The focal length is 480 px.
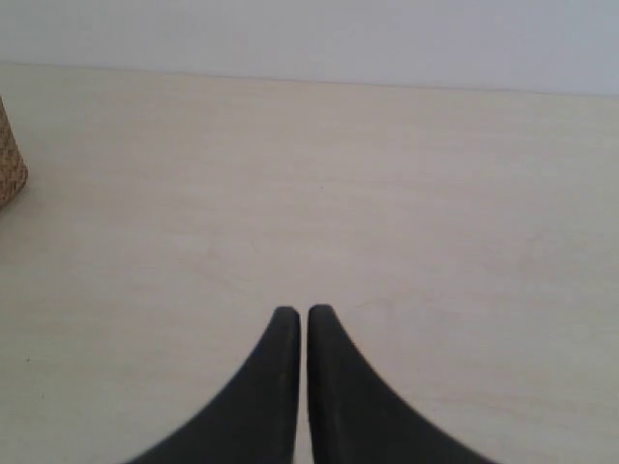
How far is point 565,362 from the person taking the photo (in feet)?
1.013

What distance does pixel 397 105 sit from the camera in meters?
0.604

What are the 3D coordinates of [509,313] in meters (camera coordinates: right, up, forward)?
(0.142, -0.072, 0.341)

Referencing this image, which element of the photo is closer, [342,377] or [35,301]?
[342,377]

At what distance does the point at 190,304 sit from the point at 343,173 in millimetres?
210

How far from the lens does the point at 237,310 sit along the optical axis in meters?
0.343

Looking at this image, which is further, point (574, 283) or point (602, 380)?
point (574, 283)

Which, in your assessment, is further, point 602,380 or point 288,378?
point 602,380

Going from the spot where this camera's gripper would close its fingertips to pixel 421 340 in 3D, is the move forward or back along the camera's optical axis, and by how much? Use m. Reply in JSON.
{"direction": "forward", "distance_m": 0.203}

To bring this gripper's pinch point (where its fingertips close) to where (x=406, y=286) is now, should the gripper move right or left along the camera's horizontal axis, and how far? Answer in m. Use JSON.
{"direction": "right", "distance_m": 0.075}

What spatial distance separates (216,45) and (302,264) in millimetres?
400

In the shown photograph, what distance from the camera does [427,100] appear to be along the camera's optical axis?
0.616 meters

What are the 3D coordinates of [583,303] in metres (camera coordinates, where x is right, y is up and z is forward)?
(0.199, -0.065, 0.347)

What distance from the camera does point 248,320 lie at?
33.6 centimetres

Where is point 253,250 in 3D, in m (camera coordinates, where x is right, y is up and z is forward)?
(-0.045, -0.032, 0.394)

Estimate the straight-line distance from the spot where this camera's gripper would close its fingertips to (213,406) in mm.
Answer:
48

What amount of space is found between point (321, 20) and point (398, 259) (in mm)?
364

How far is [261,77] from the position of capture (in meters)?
0.670

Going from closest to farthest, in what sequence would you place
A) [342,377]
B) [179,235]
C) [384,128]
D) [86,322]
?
[342,377]
[86,322]
[179,235]
[384,128]

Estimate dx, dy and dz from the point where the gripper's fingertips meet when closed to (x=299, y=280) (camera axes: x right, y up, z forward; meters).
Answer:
(-0.006, -0.021, 0.246)

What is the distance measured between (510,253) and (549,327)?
0.241 feet

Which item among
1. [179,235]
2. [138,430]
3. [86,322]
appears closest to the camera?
[138,430]

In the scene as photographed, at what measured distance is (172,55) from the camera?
2.200ft

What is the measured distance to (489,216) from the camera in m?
0.426

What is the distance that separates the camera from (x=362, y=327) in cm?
33.2

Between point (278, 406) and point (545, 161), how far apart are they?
0.494 meters

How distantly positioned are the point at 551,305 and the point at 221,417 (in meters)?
0.335
